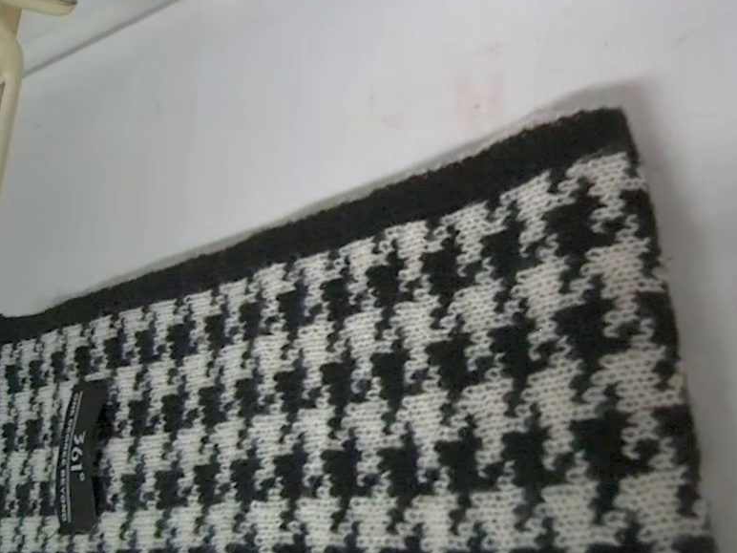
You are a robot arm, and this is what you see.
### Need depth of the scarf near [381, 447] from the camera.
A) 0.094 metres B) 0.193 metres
B)

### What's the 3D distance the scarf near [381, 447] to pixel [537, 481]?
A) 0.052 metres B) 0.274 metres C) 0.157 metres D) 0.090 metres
A)

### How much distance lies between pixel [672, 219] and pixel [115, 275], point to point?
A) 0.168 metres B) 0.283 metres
B)

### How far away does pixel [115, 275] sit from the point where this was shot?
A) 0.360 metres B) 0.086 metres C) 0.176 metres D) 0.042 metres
A)

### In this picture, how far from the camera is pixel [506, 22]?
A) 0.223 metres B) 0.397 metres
A)

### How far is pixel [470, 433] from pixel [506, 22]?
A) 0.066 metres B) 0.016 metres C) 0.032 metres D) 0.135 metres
D)

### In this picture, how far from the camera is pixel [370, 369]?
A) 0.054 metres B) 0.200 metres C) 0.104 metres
B)

